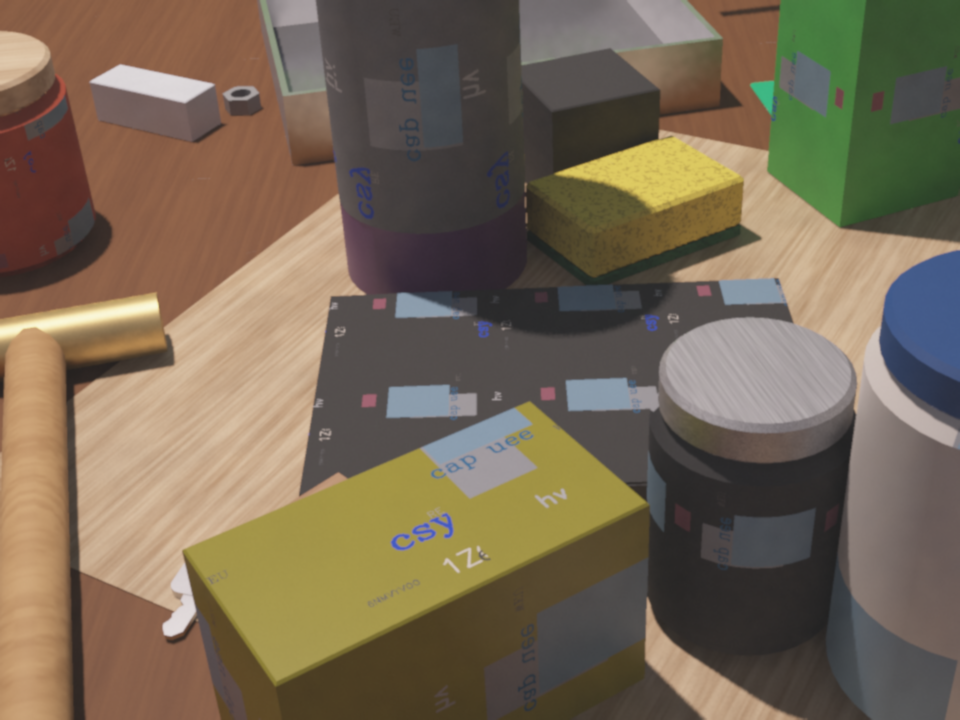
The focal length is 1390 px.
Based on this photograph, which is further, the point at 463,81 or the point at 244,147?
the point at 244,147

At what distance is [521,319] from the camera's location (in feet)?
2.01

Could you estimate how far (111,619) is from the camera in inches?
19.26

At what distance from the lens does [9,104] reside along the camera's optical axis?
0.64 meters

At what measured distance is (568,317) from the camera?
2.013 feet

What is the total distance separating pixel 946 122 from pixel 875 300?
109 millimetres

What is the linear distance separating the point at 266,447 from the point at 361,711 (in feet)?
0.65

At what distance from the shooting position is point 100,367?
61.8 centimetres

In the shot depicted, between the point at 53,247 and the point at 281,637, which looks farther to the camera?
the point at 53,247

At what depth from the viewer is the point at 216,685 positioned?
1.417 ft

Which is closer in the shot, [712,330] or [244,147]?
[712,330]

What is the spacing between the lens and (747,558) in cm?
42.9

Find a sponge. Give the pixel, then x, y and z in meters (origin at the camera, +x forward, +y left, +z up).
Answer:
(633, 210), at (0.643, -0.071, 0.069)

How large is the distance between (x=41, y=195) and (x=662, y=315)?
0.30 m

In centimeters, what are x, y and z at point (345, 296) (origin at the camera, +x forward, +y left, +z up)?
(63.6, 6.2, 2.9)

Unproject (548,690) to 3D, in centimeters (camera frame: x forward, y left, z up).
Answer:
(42.7, -2.1, -10.2)

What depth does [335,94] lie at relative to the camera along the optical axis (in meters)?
0.60

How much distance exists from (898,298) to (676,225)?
280 millimetres

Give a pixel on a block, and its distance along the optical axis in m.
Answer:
(156, 102), 0.797 m
